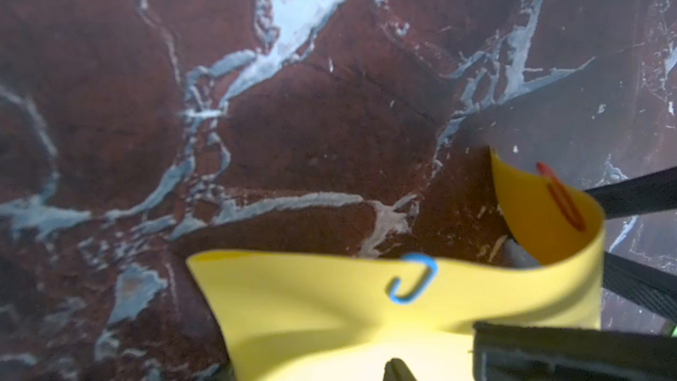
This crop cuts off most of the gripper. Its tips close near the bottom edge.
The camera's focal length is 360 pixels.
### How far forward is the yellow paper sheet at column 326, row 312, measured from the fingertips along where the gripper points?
12 mm.

